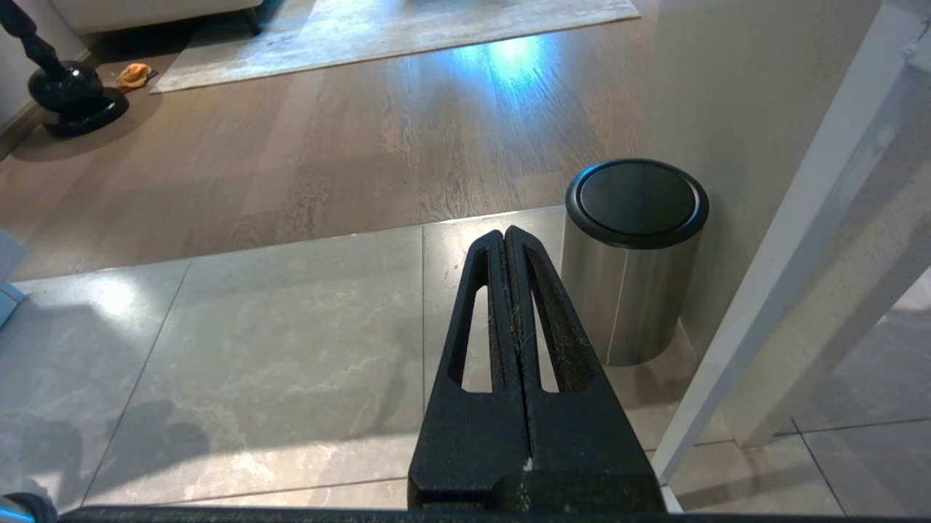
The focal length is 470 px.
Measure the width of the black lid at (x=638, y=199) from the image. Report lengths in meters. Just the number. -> 0.201
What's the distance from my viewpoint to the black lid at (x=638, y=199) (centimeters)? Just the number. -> 69.9
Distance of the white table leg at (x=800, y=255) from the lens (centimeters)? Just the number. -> 26.1
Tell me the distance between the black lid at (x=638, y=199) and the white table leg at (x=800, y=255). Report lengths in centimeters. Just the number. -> 45.2
